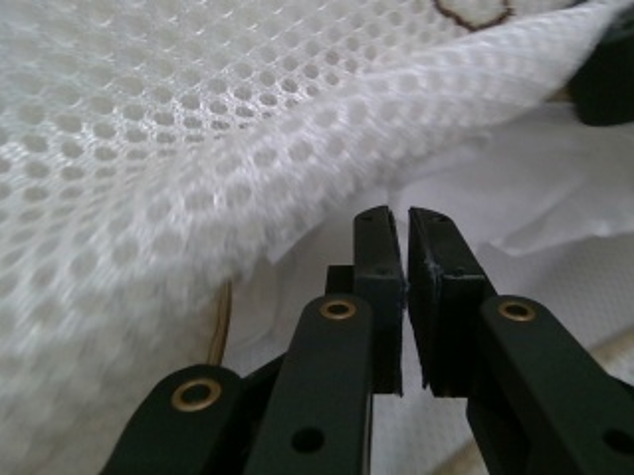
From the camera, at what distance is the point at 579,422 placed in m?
0.05

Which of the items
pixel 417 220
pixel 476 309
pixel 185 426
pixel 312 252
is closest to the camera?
pixel 185 426

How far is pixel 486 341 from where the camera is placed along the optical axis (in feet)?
0.21

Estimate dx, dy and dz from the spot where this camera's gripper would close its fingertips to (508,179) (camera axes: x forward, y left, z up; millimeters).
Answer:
(79, -67, 29)

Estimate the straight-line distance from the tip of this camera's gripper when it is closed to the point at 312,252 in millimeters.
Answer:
66

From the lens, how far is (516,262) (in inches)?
6.82

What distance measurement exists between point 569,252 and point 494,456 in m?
0.15

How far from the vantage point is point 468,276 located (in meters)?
0.07

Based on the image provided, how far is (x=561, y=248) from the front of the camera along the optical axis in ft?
0.60

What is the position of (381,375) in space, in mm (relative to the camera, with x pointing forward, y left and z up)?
(81, -12, -26)

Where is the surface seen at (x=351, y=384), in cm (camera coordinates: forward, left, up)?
(5.5, -0.5, -1.9)

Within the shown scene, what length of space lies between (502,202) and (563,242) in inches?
1.34

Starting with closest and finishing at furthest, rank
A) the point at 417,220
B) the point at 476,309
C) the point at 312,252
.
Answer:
the point at 476,309 < the point at 417,220 < the point at 312,252

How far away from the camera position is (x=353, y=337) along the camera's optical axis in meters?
0.06

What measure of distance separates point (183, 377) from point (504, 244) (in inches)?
5.91

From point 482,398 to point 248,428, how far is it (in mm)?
39

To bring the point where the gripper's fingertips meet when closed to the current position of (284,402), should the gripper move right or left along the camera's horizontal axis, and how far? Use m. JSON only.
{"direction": "left", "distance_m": 0.024}

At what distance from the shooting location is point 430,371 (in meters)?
0.08

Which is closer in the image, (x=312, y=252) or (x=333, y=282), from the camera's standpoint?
(x=333, y=282)

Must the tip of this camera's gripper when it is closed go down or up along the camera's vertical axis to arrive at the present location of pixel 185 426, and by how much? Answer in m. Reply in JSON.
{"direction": "down", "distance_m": 0.021}

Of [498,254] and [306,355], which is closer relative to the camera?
[306,355]

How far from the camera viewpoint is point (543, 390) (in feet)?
0.17

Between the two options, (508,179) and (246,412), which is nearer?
(246,412)

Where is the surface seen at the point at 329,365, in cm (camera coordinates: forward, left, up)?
(5.9, -0.2, -1.7)

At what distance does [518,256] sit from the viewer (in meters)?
0.17

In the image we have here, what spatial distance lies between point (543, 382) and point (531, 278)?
0.14m
